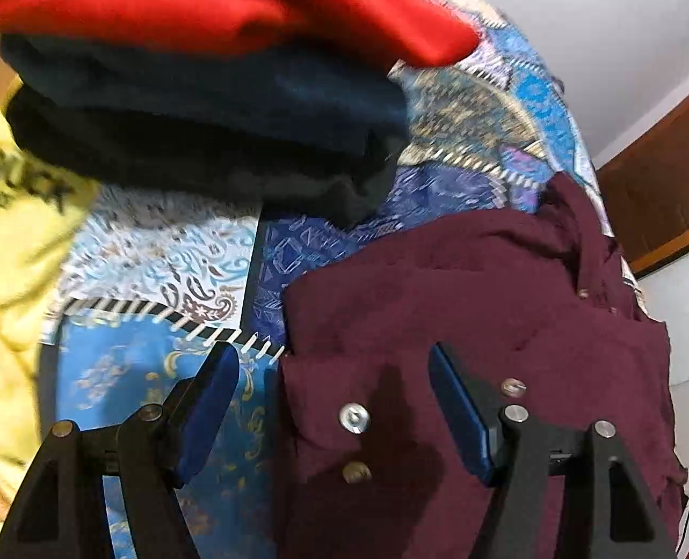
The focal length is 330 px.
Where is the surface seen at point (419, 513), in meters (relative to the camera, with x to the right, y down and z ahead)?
(0.030, 0.094, 0.106)

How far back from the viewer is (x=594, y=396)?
15.8cm

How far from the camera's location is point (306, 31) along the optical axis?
11.2 cm

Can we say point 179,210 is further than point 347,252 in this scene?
No

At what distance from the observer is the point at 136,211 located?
174 millimetres

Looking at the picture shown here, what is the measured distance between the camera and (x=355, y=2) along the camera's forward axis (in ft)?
0.32

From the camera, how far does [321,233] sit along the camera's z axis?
22.5 cm

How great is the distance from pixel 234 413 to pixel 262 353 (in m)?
0.04

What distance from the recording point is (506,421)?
0.07 meters

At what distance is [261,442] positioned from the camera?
0.16 meters

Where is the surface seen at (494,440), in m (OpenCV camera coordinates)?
(0.037, 0.040, 0.068)

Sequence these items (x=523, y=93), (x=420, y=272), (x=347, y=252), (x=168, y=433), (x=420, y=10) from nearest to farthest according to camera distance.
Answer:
(x=168, y=433)
(x=420, y=10)
(x=420, y=272)
(x=347, y=252)
(x=523, y=93)

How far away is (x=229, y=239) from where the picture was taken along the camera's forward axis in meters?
0.20

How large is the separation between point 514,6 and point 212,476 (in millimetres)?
1652

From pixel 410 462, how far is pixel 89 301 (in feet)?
0.57

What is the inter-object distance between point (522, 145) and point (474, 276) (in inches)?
7.99

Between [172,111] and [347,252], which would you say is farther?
[347,252]

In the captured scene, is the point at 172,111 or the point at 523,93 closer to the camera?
the point at 172,111

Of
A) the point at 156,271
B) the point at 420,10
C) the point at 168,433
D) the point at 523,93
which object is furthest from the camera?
the point at 523,93

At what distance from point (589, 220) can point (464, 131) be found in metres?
0.15

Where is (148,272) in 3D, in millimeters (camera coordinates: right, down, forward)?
(-106, -3, 156)

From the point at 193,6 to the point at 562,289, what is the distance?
276 mm

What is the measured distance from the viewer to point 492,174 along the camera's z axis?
0.868 feet
